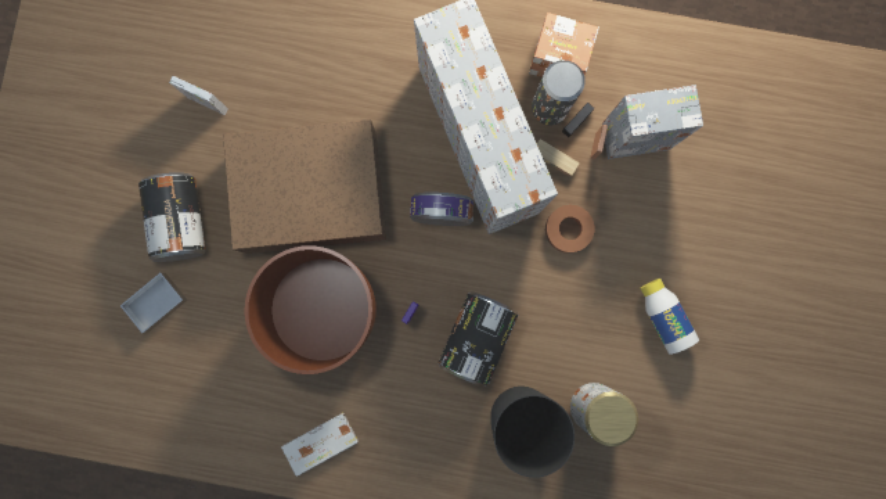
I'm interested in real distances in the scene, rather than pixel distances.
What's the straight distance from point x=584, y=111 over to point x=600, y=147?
0.069 metres
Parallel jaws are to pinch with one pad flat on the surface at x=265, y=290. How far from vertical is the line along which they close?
87 deg
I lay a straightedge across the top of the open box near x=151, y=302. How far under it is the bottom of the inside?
0.019 metres
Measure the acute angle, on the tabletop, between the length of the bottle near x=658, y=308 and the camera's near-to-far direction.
23 deg
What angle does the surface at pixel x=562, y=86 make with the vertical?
90 deg
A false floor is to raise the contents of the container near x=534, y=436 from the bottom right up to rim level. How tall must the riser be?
0.153 metres
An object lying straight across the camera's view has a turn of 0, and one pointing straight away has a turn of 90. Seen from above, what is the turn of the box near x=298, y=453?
29 deg
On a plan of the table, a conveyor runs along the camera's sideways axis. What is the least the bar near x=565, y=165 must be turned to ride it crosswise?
55 deg
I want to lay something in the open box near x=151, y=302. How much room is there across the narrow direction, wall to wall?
0.045 metres
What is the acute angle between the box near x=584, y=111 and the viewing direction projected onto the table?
46 deg
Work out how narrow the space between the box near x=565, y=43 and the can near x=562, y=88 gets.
0.012 metres
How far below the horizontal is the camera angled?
86 deg
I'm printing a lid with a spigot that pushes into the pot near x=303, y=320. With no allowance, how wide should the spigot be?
0.150 metres
